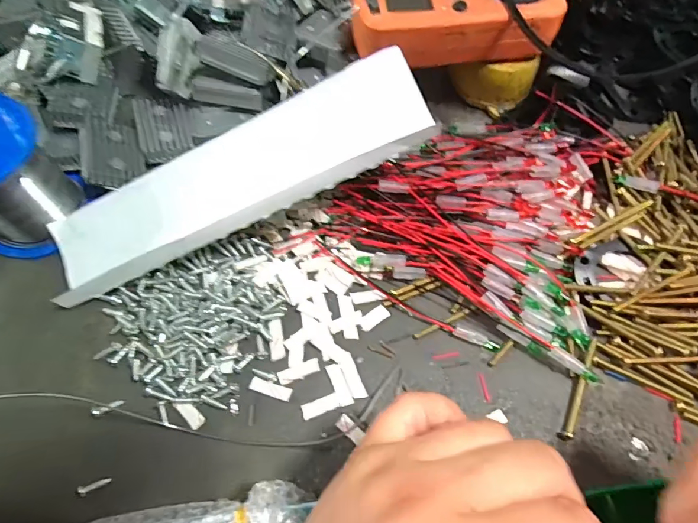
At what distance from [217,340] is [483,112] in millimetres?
240

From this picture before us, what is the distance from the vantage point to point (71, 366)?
23.3 cm

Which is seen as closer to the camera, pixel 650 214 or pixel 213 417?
pixel 213 417

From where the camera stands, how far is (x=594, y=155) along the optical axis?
11.17 inches

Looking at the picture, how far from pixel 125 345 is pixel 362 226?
5.80 inches

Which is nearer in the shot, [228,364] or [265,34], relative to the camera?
[228,364]

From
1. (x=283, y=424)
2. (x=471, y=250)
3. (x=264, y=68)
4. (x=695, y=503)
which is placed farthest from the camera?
(x=264, y=68)

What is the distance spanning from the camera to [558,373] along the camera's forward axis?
229mm

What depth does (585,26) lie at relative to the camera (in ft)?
1.09

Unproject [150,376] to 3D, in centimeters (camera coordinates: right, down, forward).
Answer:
(-10.3, 6.0, 22.5)

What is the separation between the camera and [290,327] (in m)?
0.24

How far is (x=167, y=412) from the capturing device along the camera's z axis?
21.8 cm

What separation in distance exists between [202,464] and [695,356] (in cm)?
26.5

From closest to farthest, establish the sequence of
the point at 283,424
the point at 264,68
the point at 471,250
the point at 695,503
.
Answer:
the point at 695,503 → the point at 283,424 → the point at 471,250 → the point at 264,68

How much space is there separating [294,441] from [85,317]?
0.14 meters

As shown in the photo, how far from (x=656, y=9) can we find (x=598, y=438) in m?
0.32

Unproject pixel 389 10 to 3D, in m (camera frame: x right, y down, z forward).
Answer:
(0.024, -0.148, 0.256)

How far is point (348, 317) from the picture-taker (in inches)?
9.60

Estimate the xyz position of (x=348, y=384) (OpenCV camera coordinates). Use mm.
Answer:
(0, 65, 226)

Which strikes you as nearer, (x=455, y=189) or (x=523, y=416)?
(x=523, y=416)

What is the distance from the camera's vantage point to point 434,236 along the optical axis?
0.821 feet

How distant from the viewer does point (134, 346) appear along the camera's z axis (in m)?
0.23

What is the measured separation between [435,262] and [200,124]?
182mm
